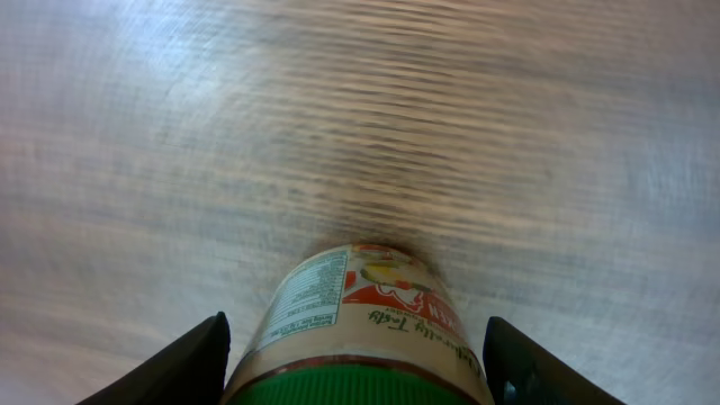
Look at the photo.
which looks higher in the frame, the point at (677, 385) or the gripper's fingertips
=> the gripper's fingertips
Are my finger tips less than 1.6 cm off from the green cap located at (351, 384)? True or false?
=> false
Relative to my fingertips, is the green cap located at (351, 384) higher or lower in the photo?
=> lower
